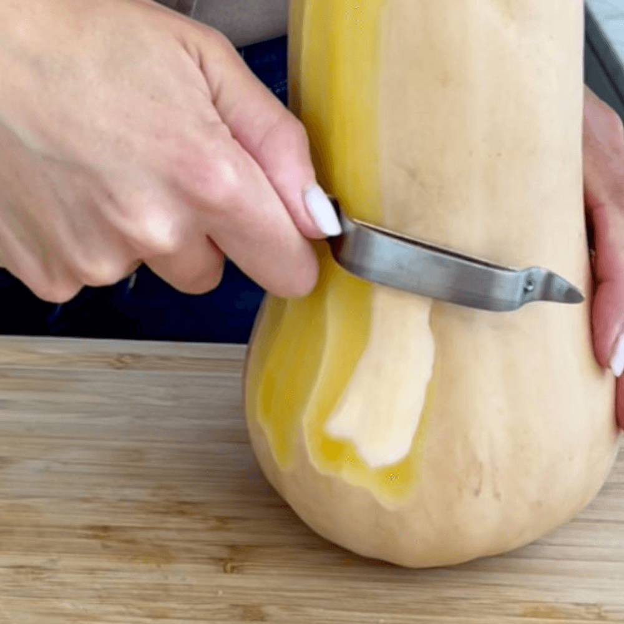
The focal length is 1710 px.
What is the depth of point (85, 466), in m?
0.59
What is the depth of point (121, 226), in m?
0.50
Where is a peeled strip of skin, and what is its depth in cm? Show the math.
Location: (402, 388)
Opposite edges: (367, 464), (409, 294)
Size in the image = √((409 − 367)² + (464 − 294)²) = 175 px
Physical size ≈ 5.3 cm
Depth = focal length × physical size ÷ size in the image = 1710 × 5.3 ÷ 175 = 51.8 cm
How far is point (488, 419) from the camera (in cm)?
51.9
